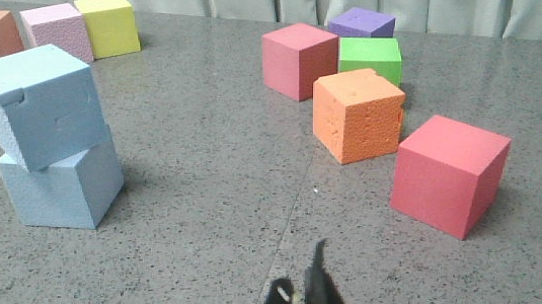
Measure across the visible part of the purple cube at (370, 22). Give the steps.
Real span ≈ 7.7 cm
Edge pixels: (329, 22), (394, 22)
Span in pixels = 394 − 329 = 65 px
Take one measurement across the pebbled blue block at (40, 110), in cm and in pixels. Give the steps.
Real span ≈ 8.4 cm
Edge pixels: (22, 51), (57, 161)
Span in pixels = √((57 − 22)² + (161 − 51)²) = 115 px
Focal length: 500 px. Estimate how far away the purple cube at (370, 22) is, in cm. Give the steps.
Depth = focal length × real span ÷ span in pixels = 500 × 7.7 ÷ 65 = 59.2 cm
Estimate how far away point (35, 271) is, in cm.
35.1
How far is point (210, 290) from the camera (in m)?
0.335
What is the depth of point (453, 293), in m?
0.332
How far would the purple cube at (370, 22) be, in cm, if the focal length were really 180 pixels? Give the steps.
Depth = focal length × real span ÷ span in pixels = 180 × 7.7 ÷ 65 = 21.3 cm
